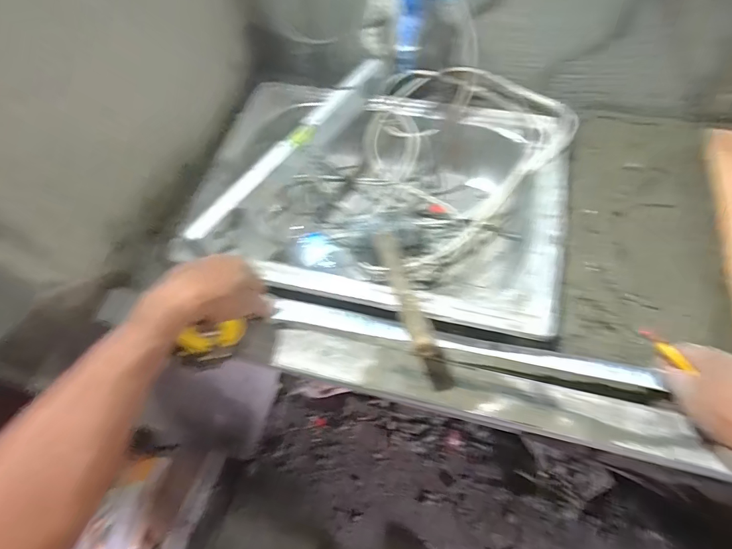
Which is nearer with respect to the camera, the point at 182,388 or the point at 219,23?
the point at 219,23

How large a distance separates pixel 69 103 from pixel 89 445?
0.37 m

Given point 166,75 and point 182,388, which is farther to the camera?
point 182,388

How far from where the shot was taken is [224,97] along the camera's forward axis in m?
0.70

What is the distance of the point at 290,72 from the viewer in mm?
778

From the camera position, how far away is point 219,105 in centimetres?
70.1

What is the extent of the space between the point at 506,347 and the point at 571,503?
104.1 centimetres

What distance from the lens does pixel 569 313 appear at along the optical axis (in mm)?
533

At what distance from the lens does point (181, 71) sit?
625 millimetres

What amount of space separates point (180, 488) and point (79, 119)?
3.739 ft

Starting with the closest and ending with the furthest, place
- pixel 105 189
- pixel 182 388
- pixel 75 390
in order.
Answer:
pixel 75 390 → pixel 105 189 → pixel 182 388

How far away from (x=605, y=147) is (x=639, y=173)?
7.4cm

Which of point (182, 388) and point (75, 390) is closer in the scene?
point (75, 390)

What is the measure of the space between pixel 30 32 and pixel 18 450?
384mm

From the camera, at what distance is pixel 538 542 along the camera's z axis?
115.8 cm

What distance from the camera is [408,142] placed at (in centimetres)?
68.2

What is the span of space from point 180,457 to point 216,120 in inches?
39.58

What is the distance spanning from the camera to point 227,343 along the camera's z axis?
0.43m

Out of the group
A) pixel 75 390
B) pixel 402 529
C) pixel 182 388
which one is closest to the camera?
pixel 75 390

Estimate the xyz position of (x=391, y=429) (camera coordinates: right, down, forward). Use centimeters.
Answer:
(8.3, 50.3, 134.3)

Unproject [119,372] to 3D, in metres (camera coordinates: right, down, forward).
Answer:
(-0.189, 0.075, 0.318)

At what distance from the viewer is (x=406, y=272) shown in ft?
2.18

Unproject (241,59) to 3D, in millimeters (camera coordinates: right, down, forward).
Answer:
(-214, -370, 714)
